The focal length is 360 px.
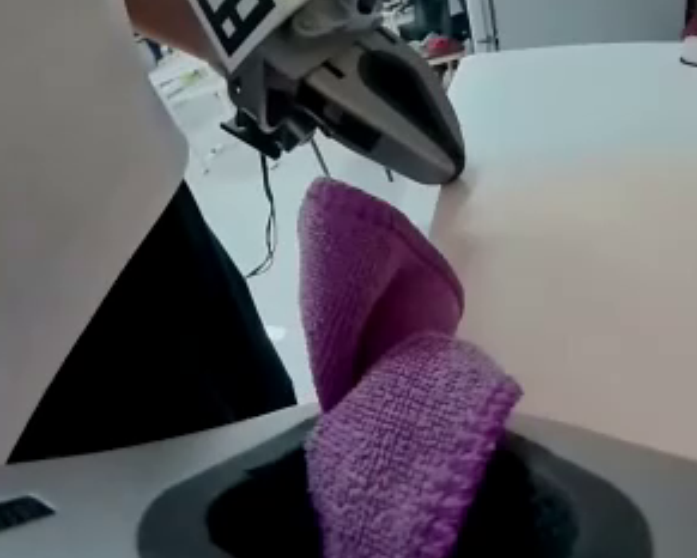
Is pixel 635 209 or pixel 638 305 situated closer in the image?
pixel 638 305

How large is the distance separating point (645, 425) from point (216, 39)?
0.268m

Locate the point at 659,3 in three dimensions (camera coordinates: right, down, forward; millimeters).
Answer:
(744, -648, 526)

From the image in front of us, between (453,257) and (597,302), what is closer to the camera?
(597,302)

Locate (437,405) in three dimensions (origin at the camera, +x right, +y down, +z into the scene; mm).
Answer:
(16, 24, 66)

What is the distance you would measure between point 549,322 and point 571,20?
950mm

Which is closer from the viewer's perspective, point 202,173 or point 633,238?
point 633,238

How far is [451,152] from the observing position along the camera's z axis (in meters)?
0.203

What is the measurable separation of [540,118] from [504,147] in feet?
0.242

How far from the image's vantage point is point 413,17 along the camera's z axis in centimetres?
188.7

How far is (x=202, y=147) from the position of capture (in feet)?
9.772

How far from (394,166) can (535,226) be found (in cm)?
8.9

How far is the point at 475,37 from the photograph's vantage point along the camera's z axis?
769 mm

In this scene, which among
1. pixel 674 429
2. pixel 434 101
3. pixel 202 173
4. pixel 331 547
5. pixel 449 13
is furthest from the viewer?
pixel 202 173

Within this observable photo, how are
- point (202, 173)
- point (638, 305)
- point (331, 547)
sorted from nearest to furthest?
point (331, 547) → point (638, 305) → point (202, 173)

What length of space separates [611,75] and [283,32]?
17.68 inches

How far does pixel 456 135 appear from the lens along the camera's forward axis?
20.7 centimetres

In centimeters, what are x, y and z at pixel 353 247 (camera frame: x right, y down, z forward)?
(0.1, -0.7, 8.4)

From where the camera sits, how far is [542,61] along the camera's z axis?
444 millimetres

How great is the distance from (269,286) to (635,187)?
1649 millimetres

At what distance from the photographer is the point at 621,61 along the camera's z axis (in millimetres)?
376

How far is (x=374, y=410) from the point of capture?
69 mm

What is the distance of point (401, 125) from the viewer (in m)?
0.193
